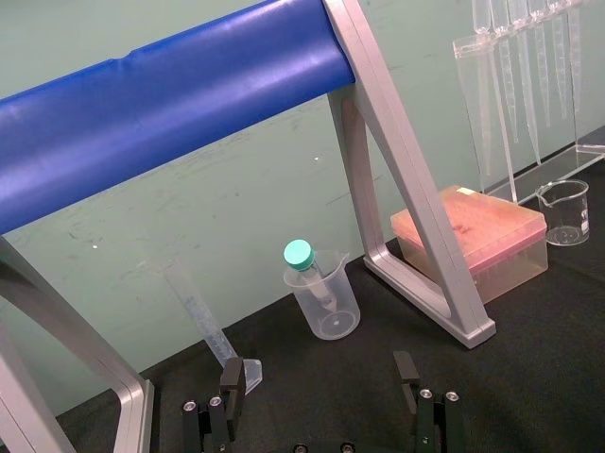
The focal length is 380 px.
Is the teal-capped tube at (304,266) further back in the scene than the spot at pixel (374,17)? no
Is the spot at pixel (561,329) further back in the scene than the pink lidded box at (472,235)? no
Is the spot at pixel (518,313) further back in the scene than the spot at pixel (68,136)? yes
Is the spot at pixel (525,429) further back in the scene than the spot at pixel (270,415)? no
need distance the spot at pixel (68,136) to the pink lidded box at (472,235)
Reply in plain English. 29.5 cm or so.
